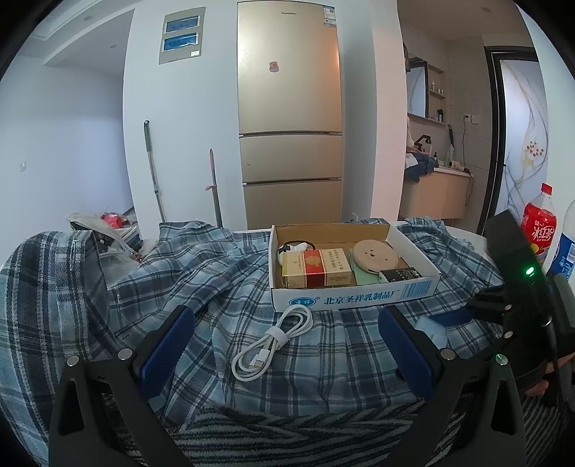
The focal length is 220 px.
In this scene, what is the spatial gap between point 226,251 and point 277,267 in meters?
0.12

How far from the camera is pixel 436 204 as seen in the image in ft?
4.60

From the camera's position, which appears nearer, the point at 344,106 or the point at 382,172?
the point at 382,172

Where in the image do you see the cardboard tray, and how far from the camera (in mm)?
(356, 300), 266 mm

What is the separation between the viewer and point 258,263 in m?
0.38

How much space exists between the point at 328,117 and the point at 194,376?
1.16 m

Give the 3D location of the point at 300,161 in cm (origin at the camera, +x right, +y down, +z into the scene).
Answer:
(6.9, -41.0, 106.8)

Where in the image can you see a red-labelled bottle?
(539, 225)

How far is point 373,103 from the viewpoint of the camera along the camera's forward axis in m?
1.08

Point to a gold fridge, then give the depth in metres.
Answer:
(289,108), 0.938 metres

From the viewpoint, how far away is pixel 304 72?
85.6cm

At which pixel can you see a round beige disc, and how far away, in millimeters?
(376,255), 345 millimeters

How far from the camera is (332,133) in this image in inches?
40.48

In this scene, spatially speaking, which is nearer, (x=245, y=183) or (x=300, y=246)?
(x=300, y=246)

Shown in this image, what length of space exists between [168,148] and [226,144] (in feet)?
1.45

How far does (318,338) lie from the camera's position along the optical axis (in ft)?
0.76

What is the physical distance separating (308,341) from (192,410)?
0.15 m

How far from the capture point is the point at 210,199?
157.7 centimetres

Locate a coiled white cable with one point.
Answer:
[271,345]

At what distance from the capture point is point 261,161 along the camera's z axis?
3.410 feet

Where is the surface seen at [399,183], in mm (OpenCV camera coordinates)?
(740, -391, 1296)

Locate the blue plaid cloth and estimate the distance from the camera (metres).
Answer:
(201, 280), 0.296 metres

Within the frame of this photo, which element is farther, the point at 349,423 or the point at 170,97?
the point at 170,97
